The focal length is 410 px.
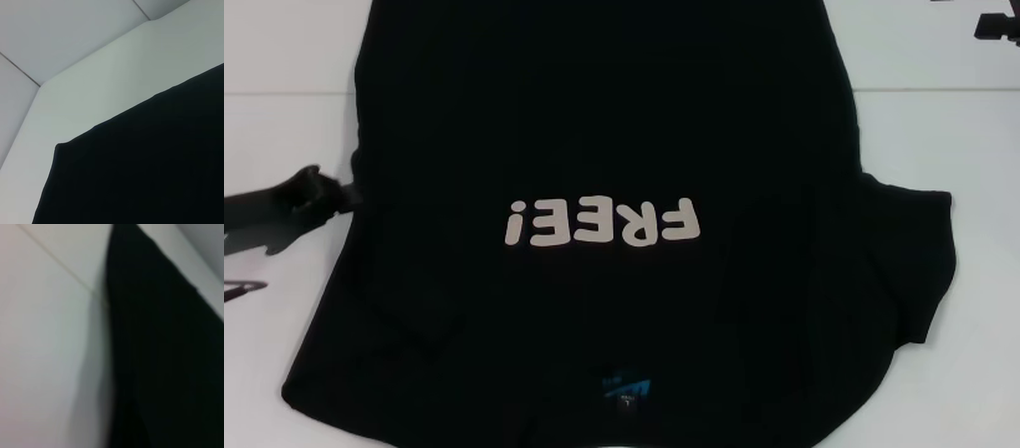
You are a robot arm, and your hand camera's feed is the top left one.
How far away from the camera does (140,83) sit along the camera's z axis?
0.78 metres

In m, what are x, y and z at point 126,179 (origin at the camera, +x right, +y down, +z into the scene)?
(0.022, 0.102, 0.622)

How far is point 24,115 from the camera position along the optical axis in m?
1.09

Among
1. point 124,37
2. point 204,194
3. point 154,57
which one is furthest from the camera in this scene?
point 124,37

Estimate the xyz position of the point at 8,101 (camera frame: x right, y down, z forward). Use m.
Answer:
(-0.260, -0.028, 1.076)

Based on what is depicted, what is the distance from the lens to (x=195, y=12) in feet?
2.65

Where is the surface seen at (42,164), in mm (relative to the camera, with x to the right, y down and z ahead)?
(-141, 107, 858)

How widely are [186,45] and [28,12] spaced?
1.381ft

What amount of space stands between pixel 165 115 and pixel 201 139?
0.11 m

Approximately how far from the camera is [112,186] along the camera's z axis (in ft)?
2.08

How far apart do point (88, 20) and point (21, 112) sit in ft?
0.99

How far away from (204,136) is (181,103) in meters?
0.10

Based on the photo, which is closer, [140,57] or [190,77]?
[190,77]

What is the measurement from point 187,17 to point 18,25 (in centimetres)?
42.5

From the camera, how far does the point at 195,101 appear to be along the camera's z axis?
0.62m

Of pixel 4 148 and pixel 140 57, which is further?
pixel 4 148

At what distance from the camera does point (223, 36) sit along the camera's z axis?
26.99 inches

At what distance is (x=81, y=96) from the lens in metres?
0.93

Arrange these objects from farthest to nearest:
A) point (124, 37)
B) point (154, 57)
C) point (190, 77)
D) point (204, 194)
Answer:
point (124, 37), point (154, 57), point (190, 77), point (204, 194)

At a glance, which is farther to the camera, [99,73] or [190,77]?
[99,73]

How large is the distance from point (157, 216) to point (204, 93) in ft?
0.66

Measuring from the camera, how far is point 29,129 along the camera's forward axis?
40.29 inches

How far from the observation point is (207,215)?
470 mm
